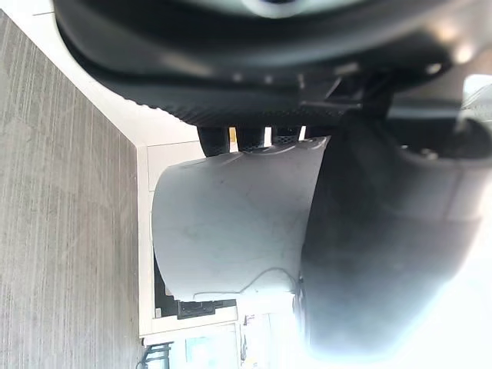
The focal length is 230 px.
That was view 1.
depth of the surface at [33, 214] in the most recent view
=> 1.004 m
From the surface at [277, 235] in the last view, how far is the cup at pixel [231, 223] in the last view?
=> 0.016 m
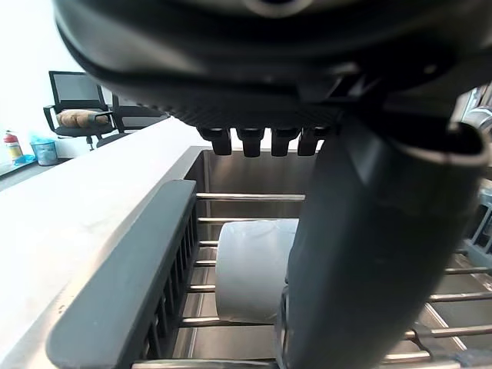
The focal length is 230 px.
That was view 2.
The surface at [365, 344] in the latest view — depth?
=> 0.069 m
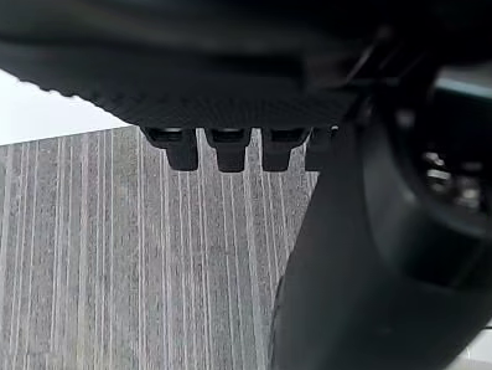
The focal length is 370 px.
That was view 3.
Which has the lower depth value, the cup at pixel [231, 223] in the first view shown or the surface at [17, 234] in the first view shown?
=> the cup at pixel [231, 223] in the first view shown
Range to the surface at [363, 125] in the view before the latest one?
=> 0.050 m
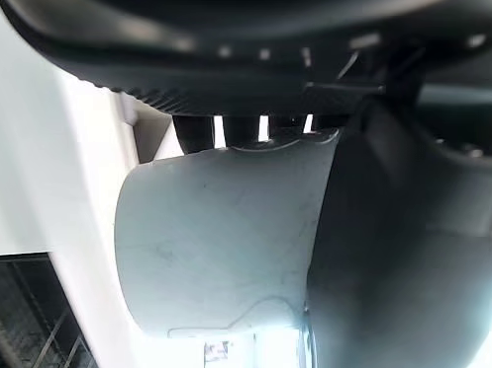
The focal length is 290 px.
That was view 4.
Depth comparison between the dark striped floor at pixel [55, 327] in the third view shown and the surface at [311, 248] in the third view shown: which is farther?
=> the dark striped floor at pixel [55, 327] in the third view shown
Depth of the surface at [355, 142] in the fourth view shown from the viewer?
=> 0.054 m
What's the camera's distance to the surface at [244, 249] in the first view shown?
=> 0.079 m
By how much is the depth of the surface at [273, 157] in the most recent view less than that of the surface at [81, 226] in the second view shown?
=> 0.139 m
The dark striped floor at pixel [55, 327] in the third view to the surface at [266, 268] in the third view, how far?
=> 0.399 m
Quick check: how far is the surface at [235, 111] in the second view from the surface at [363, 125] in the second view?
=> 0.032 m
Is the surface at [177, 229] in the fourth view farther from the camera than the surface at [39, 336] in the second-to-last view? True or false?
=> false
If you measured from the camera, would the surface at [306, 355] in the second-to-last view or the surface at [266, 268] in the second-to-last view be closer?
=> the surface at [306, 355] in the second-to-last view
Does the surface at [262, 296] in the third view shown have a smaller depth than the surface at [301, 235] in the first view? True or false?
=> false
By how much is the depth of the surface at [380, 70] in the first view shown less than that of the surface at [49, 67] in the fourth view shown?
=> 0.130 m
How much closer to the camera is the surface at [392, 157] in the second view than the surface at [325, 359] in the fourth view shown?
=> 0.021 m
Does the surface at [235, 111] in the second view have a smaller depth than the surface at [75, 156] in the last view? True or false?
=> true
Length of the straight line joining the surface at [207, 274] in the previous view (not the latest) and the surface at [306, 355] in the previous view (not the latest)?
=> 0.583 m
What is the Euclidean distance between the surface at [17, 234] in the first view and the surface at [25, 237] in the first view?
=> 0.041 m
